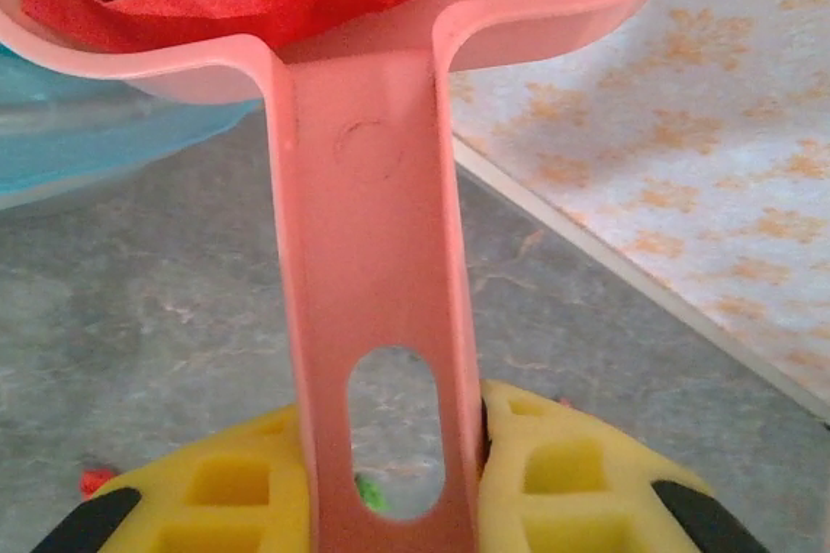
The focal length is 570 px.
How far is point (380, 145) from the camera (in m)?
0.083
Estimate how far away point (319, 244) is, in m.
0.082
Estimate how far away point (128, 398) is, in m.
0.366
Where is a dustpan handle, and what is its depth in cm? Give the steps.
Position in the image: (363, 171)
Endpoints: (290, 318), (467, 298)
Size in pixels = sqrt((467 - 290)^2 + (318 - 298)^2) = 178 px
Physical size: about 2.4 cm
Distance = focal length * physical size / size in pixels = 570 * 2.4 / 178 = 7.7 cm
